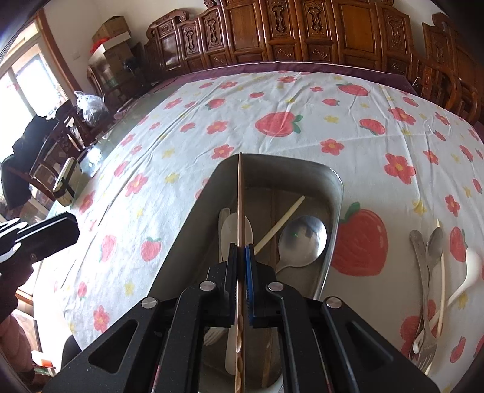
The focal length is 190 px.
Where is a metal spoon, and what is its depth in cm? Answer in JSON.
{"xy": [303, 238], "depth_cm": 15.6}
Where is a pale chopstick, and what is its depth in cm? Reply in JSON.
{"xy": [295, 206], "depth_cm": 18.8}
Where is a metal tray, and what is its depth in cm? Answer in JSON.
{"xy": [293, 178], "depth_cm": 18.5}
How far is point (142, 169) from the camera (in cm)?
32.4
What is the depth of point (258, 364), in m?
0.120
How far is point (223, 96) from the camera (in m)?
0.419
